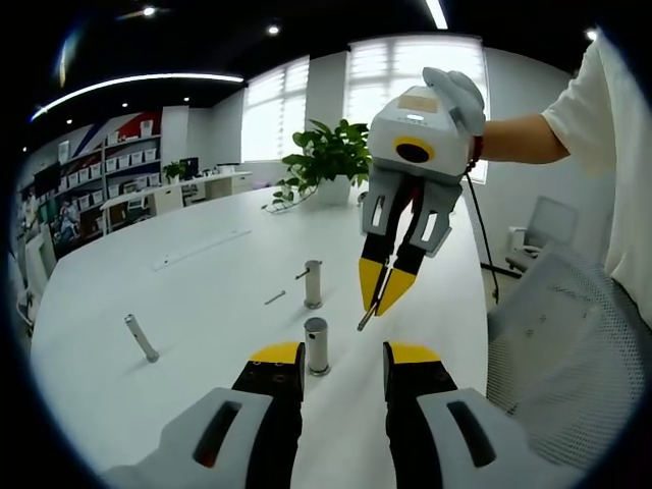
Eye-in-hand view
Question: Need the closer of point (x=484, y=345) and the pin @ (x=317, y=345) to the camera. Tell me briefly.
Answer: The pin @ (x=317, y=345) is closer to the camera.

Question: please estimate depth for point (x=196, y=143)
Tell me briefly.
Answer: Depth: 393.9 cm.

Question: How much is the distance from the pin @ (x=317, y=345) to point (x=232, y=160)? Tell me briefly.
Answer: Straight line: 487.8 cm.

